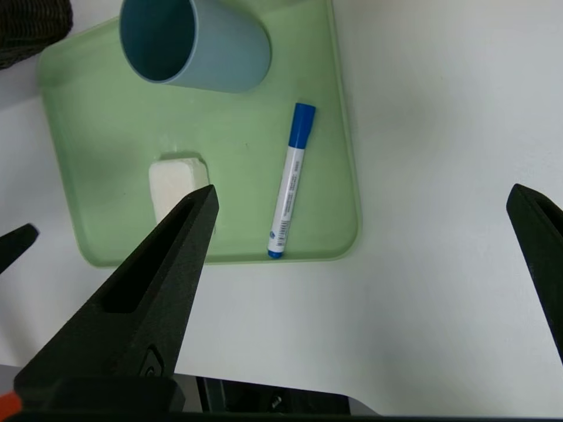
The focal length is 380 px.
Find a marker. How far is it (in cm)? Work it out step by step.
Position in the image: (303, 110)
Opposite edges: (274, 259), (306, 104)
Size in pixels = √((306 − 274)² + (259 − 104)²) = 158 px
Real size ≈ 14.5 cm
Distance = focal length × real size ÷ size in pixels = 380 × 14.5 ÷ 158 = 34.9 cm
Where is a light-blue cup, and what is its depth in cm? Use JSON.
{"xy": [196, 46], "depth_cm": 24.7}
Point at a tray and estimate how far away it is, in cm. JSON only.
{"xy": [128, 122], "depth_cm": 42.4}
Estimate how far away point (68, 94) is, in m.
0.454
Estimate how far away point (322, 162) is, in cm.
34.1
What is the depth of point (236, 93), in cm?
34.8
